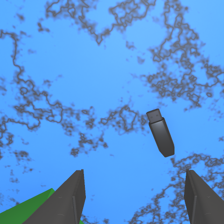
am i left of the plug
Reply YES or NO.

YES

If the hand keeps moving straight where it points, how far until the fingertips are level with the plug? Round it. Say it as you would aloud.

Four centimetres

